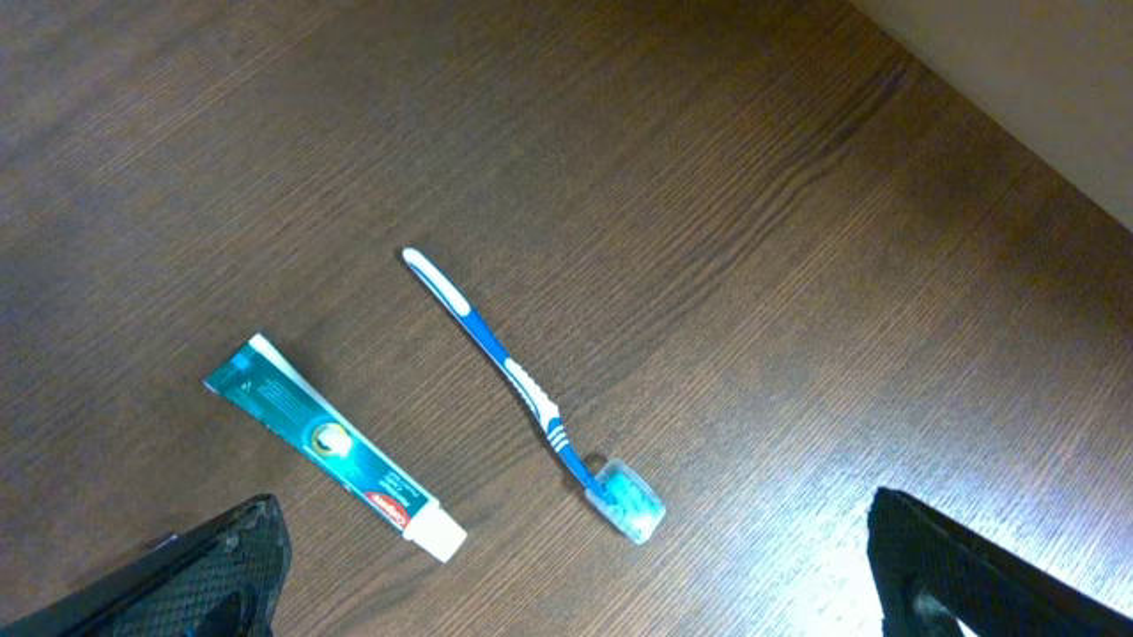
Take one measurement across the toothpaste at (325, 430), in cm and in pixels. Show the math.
True size ≈ 14.4 cm
Endpoints: (232, 359), (464, 537)
Apparent size = sqrt((464 - 232)^2 + (537 - 359)^2) = 292 px
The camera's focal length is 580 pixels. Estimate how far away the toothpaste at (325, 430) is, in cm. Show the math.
Depth = focal length * true size / apparent size = 580 * 14.4 / 292 = 28.6 cm
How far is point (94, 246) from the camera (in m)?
0.303
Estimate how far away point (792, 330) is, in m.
0.312
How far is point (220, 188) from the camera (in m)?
0.315
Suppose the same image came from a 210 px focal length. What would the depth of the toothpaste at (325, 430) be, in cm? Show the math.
Depth = focal length * true size / apparent size = 210 * 14.4 / 292 = 10.4 cm
